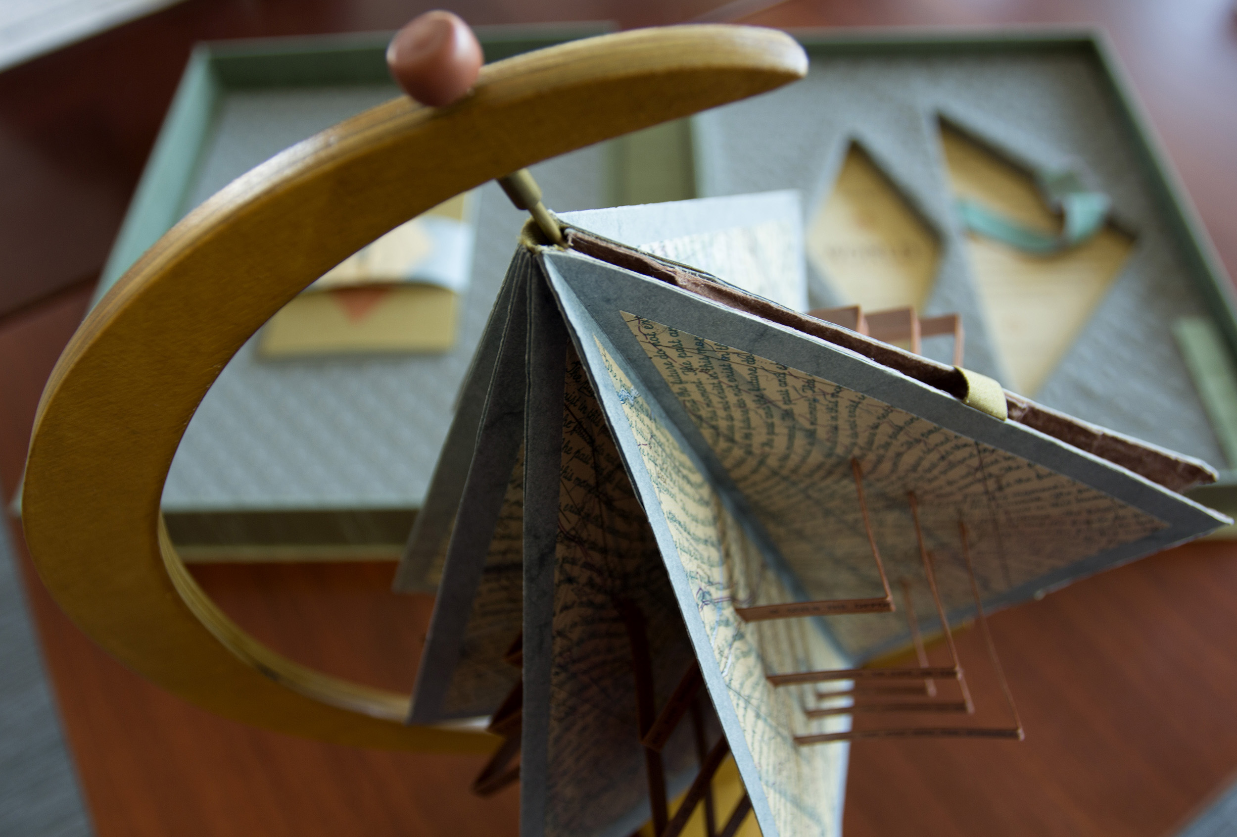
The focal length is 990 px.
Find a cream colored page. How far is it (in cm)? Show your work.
Position in the image: (897, 462)
Edges: (626, 321), (1142, 536)
Span in pixels = sqrt((1142 - 626)^2 + (536 - 321)^2) = 559 px
Real span ≈ 17.7 cm
Depth = focal length * real span / span in pixels = 990 * 17.7 / 559 = 31.3 cm
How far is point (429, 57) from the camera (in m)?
0.22
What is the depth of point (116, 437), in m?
0.26
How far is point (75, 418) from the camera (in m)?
0.26
